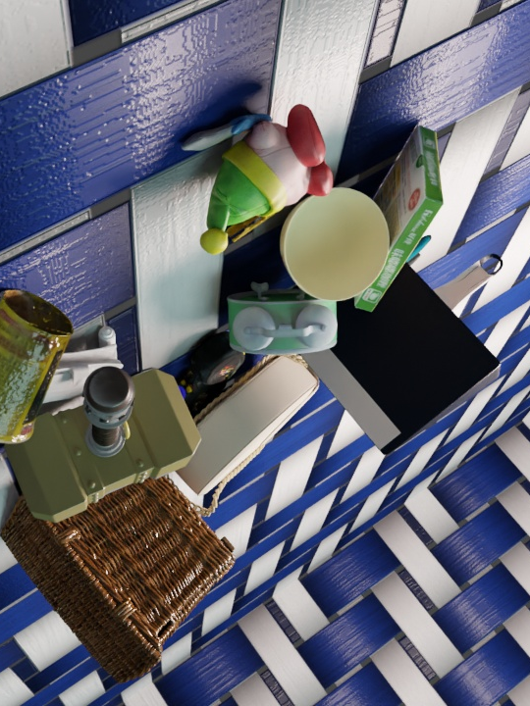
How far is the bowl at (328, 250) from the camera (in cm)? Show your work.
Opposite edges: (336, 187), (336, 301)
True size ≈ 12.3 cm
Size in the image = 301 - 187 = 114 px
Focal length ≈ 900 px
Distance = focal length * true size / size in the image = 900 * 12.3 / 114 = 97.1 cm
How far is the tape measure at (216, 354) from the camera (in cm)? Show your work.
Opposite edges: (194, 387), (238, 351)
True size ≈ 6.9 cm
Size in the image = sqrt((238 - 194)^2 + (387 - 351)^2) = 57 px
Distance = focal length * true size / size in the image = 900 * 6.9 / 57 = 108.9 cm
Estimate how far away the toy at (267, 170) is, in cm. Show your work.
Opposite edges: (200, 237), (332, 187)
True size ≈ 12.4 cm
Size in the image = sqrt((332 - 200)^2 + (237 - 187)^2) = 141 px
Distance = focal length * true size / size in the image = 900 * 12.4 / 141 = 79.1 cm
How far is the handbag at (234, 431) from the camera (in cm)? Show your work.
Opposite edges: (176, 485), (303, 363)
True size ≈ 23.7 cm
Size in the image = sqrt((303 - 176)^2 + (485 - 363)^2) = 176 px
Distance = focal length * true size / size in the image = 900 * 23.7 / 176 = 121.2 cm
